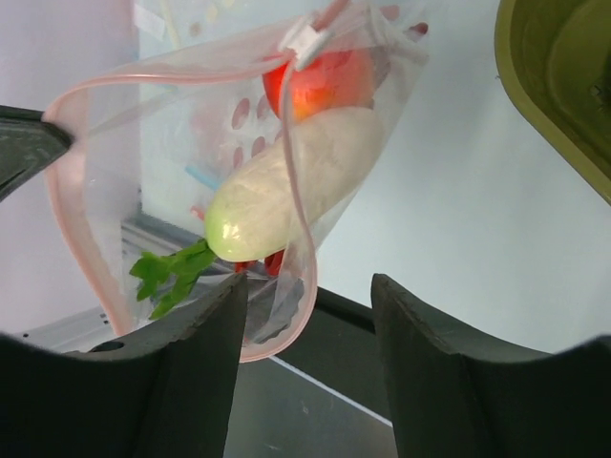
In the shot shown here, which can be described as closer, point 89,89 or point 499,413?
point 499,413

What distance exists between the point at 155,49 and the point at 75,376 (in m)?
0.74

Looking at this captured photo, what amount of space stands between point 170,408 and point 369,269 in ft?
1.40

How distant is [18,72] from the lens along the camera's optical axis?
24.03 inches

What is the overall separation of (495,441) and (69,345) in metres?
0.53

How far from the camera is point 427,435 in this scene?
0.09m

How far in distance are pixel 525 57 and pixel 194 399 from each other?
29.4cm

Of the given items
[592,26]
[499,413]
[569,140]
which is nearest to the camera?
[499,413]

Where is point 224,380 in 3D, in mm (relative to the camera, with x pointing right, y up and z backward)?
(-28, -45, -124)

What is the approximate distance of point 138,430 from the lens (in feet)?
0.24

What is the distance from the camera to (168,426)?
8.4cm

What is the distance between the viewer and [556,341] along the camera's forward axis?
1.285ft

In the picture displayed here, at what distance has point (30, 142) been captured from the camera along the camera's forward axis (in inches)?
6.05

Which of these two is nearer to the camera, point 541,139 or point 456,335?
point 456,335

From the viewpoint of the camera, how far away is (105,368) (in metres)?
0.06

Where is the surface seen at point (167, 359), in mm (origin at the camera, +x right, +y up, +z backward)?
(-31, -25, -83)

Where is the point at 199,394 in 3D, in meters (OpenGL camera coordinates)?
(-0.030, -0.041, -0.102)

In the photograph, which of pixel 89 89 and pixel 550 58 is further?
pixel 550 58

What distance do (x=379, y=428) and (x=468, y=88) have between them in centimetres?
45.5

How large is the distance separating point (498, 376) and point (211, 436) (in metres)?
0.09

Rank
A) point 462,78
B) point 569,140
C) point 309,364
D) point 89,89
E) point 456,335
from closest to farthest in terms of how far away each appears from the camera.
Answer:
point 456,335 < point 89,89 < point 569,140 < point 462,78 < point 309,364

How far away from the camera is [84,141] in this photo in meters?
0.17

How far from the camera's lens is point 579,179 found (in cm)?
35.0
